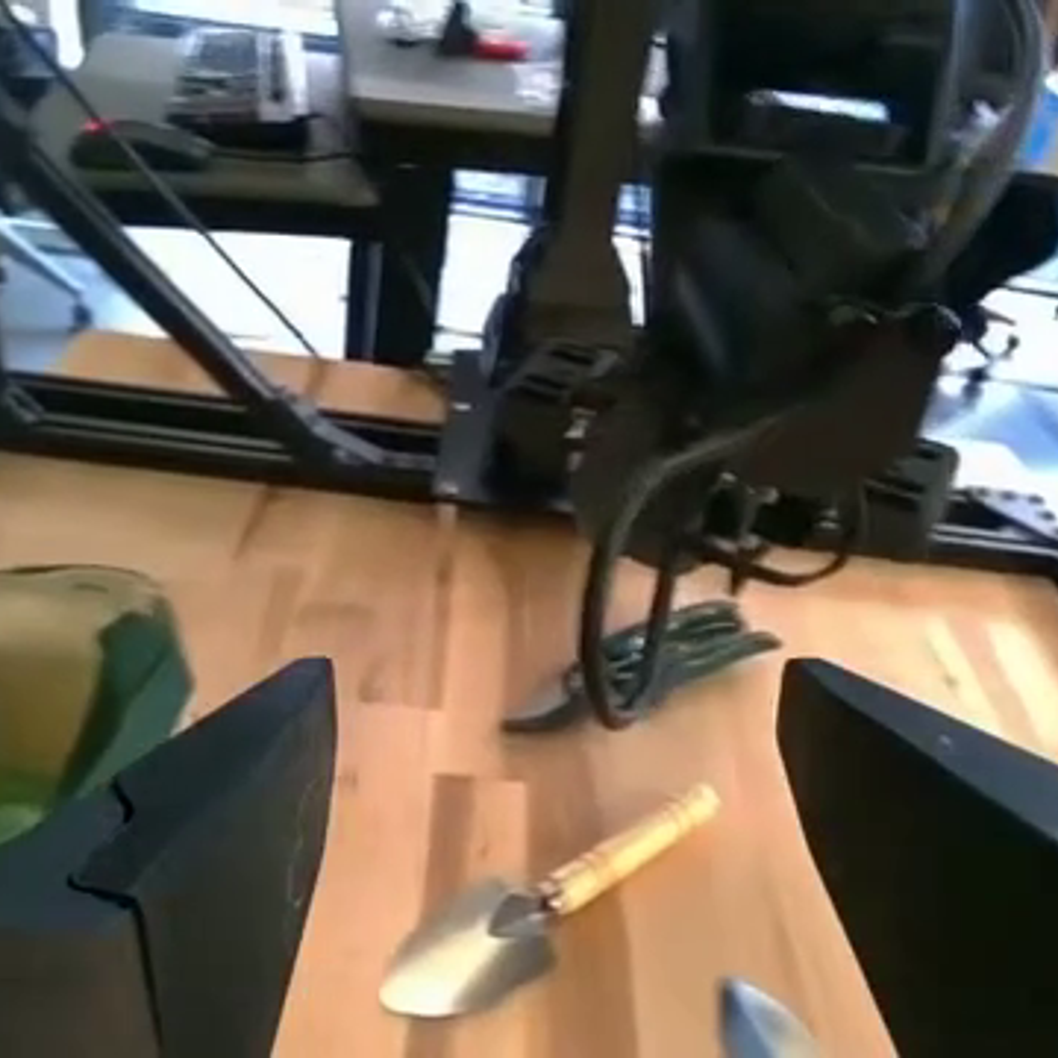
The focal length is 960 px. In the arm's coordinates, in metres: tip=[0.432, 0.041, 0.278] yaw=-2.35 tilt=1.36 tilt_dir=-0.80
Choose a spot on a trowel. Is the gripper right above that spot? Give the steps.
Trowel: at (553, 889)
Where the gripper would land: below the image
Gap right in the image ~ 0.042 m
Gap up in the image ~ 0.171 m
Image right, in the arm's axes = (cos(yaw), sin(yaw)) = (cos(-2.35), sin(-2.35)) = (-0.703, -0.711)
Image up, in the arm's axes = (-sin(yaw), cos(yaw)) = (0.711, -0.703)
Move = gap right * image right + gap up * image up = 0.042 * (-0.703, -0.711) + 0.171 * (0.711, -0.703) = (0.092, -0.150) m
New position = tip + move = (0.432, 0.041) + (0.092, -0.150) = (0.524, -0.109) m
Length of the move = sqrt(0.092**2 + (-0.150)**2) = 0.176 m
Lined up (within 0.02 m)? 0.176 >= 0.02, so no
